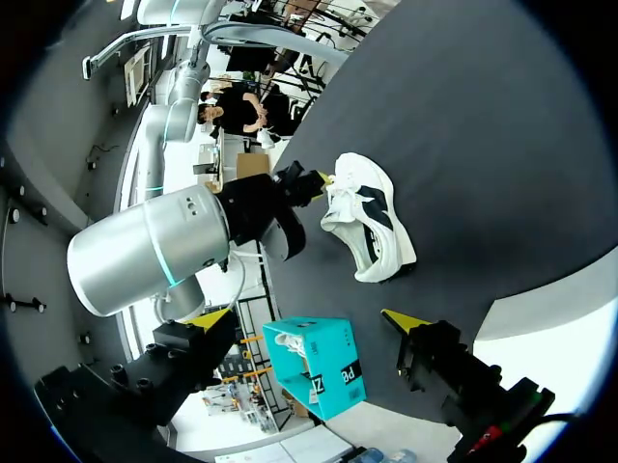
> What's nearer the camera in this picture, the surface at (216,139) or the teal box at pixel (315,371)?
The teal box at pixel (315,371).
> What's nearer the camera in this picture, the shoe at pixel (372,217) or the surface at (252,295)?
The shoe at pixel (372,217).
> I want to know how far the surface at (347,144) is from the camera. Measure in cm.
About 48.2 cm.
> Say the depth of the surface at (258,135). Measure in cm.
About 155.9 cm.
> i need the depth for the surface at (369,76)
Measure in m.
About 0.371 m.
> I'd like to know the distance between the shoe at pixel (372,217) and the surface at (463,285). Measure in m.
About 0.206 m.
